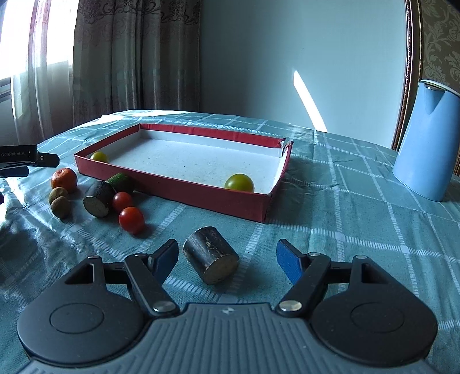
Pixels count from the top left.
- true width of the cylinder at x=208, y=252 (inches): 1.3
- real distance the cylinder at x=208, y=252 to the brown fruit at x=58, y=191 (inches): 8.9
- range to the green fruit at x=240, y=182 (inches): 9.5
- point-to-point distance the box at x=182, y=164–the green fruit at x=240, y=182 (inches): 5.3
